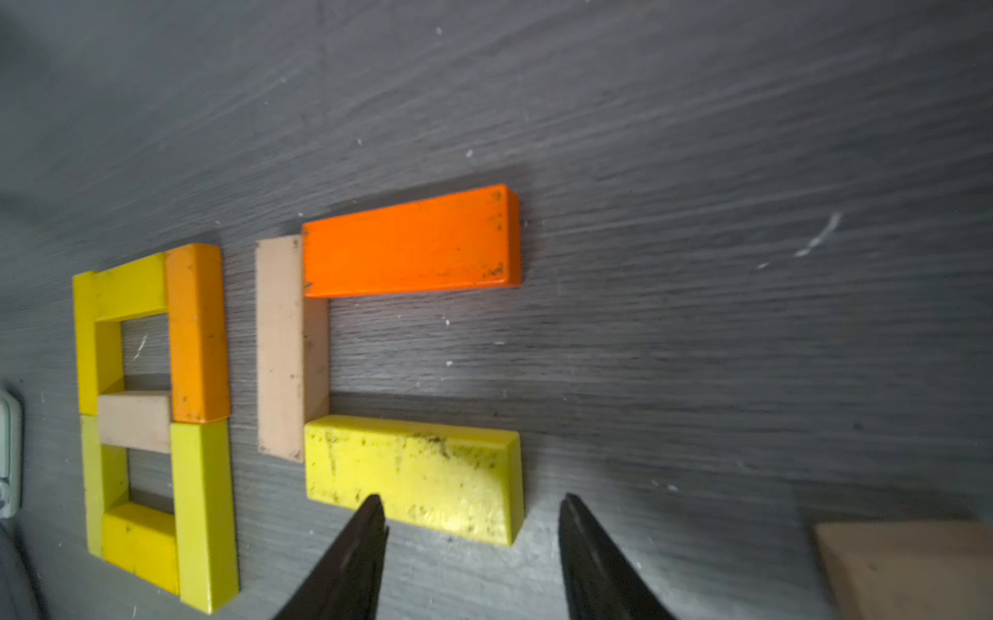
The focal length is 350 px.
How far should the end effector advance along its axis to be level with the yellow block at [442, 474] (mm)? Use a full sentence. -> The fingertips would draw even with the yellow block at [442, 474] after a forward move of 19 millimetres.
Sideways and up-down adjustment to point the claw at the red-orange block at [439, 244] (mm)? Use a full sentence. -> The in-plane displacement between the gripper axis and the red-orange block at [439, 244] amounts to 14 millimetres left and 55 millimetres up.
If the gripper were to line up with the yellow plank at [201, 453], would it shift left or right? Use a full sentence. -> Measured against the claw, the yellow plank at [201, 453] lies left.
How far must the arm move sideways so the gripper is aligned with the yellow block at [442, 474] (mm)? Use a full sentence. -> To be in line with the yellow block at [442, 474], the fingertips should slide 13 millimetres left.
up or down in the picture so the gripper points at the pale tan block at [291, 317]
Use a full sentence. -> Aiming the end effector at the pale tan block at [291, 317] requires, in the camera image, a move up.
